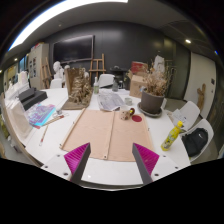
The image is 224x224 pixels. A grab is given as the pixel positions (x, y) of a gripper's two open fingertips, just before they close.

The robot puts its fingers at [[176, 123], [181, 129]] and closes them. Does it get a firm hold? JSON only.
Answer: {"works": true}

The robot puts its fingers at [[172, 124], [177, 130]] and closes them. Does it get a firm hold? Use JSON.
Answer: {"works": false, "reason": "misses"}

